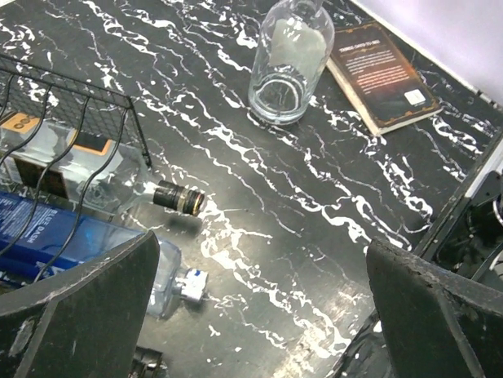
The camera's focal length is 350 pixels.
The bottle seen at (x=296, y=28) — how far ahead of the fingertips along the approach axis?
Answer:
0.333 meters
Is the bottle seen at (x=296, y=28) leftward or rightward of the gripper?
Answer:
right
